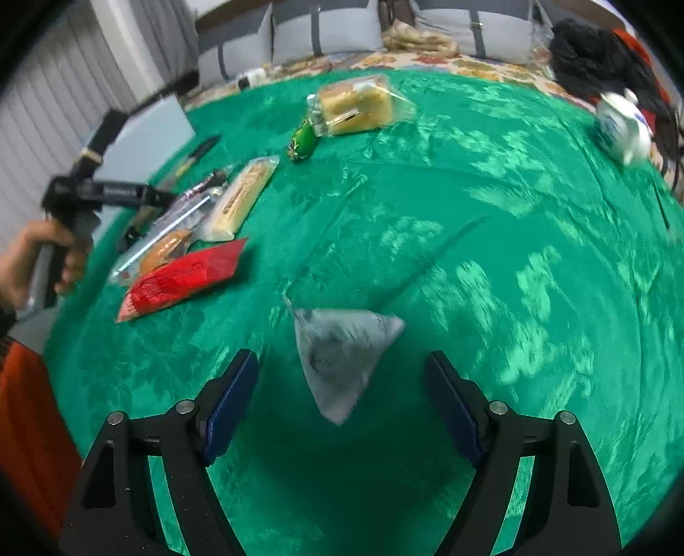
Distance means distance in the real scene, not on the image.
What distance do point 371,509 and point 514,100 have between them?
0.488 meters

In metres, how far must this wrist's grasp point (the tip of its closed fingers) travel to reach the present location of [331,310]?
0.026

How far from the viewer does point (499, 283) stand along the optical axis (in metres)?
0.132

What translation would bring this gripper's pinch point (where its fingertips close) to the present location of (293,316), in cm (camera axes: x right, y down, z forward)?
(-2.7, -1.8, 1.9)

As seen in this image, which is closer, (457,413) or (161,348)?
(457,413)

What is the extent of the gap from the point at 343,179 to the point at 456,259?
11.3 centimetres

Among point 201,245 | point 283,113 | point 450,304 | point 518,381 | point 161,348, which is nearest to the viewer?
point 518,381

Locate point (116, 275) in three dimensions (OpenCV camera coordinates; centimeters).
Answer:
(-21.1, -0.8, 18.5)

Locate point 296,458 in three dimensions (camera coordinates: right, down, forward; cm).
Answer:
(-2.1, 8.6, 10.8)

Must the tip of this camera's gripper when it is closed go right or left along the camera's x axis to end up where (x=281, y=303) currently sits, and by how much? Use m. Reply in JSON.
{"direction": "left", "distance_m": 0.035}

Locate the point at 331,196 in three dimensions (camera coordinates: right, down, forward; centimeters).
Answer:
(-0.6, -6.7, 19.6)

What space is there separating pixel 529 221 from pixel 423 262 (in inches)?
3.60

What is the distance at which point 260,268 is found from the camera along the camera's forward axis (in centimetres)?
17.3

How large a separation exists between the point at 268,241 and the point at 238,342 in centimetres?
7.6

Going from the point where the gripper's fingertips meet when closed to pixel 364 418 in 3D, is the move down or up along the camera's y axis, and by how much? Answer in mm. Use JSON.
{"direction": "down", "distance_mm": 28}

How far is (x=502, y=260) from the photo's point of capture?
0.457ft

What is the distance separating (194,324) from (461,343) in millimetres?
166

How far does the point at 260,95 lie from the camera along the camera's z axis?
0.425 meters

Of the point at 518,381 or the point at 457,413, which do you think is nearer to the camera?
the point at 457,413

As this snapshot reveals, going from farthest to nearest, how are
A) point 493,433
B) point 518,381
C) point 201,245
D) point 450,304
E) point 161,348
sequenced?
point 201,245, point 161,348, point 450,304, point 518,381, point 493,433

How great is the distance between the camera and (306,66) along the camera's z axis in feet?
2.577

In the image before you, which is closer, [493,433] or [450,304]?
[493,433]

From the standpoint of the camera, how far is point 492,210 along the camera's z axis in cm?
16.0

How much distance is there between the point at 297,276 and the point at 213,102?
0.676 meters

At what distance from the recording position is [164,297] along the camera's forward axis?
16.0 centimetres

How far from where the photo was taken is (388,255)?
0.157 m

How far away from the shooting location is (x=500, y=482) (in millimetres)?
41
